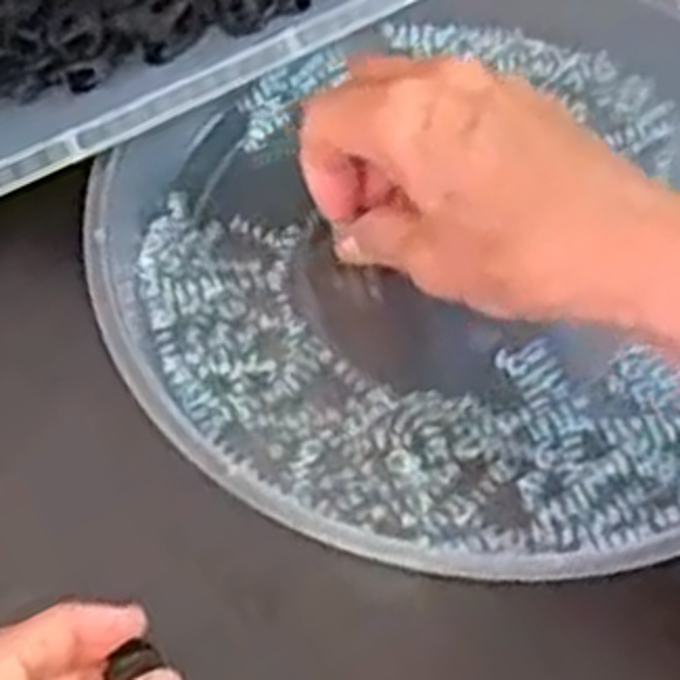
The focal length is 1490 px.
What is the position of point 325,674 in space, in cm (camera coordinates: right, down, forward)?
(-0.5, 10.9, 49.5)

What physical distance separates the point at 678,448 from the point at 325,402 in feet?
0.345

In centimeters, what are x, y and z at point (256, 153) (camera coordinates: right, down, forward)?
(-2.8, -6.3, 50.3)

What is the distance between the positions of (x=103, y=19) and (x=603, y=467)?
203 millimetres

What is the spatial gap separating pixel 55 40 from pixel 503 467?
18.7 centimetres

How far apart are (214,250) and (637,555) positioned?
164mm

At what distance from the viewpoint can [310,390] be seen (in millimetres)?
455

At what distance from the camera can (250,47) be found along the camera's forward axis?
44.9 centimetres

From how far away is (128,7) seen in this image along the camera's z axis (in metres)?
0.451

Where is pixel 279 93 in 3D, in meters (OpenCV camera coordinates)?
(-0.021, -0.086, 0.515)

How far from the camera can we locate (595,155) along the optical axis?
426mm

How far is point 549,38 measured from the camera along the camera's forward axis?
0.534 metres

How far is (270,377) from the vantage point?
45.6 centimetres

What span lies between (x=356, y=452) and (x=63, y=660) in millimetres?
113

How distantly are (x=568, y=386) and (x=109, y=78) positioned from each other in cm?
16.9

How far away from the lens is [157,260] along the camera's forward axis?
0.474 m

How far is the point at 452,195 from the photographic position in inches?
16.43

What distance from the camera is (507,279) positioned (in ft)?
1.326
